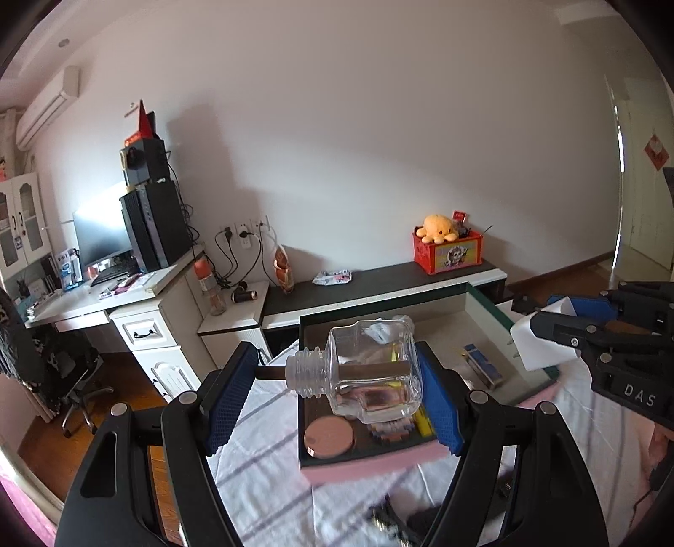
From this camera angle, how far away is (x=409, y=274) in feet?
4.095

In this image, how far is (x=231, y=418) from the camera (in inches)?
3.03

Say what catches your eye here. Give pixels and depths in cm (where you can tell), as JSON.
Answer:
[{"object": "clear square glass bottle", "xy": [370, 372]}, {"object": "open box", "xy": [483, 308], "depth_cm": 34.3}]

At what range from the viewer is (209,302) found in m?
1.115

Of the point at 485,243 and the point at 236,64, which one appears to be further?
the point at 485,243

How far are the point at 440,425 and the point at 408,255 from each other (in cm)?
137.7

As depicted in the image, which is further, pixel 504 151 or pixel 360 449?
pixel 504 151

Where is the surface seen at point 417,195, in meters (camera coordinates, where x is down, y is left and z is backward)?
(-0.424, -0.450, -1.257)

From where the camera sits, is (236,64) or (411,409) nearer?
(411,409)

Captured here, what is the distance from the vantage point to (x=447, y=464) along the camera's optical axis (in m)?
0.187

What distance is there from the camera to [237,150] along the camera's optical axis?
109.4 cm

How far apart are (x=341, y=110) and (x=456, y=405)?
4.295ft

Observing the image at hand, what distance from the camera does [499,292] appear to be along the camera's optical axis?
3.600 ft

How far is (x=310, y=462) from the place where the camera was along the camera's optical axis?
0.582 ft

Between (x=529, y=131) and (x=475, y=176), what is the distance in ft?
2.049

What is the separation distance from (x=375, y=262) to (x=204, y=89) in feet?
4.304

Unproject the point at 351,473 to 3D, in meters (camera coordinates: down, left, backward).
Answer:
(0.180, -0.019, -0.187)

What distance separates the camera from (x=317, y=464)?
6.96 inches
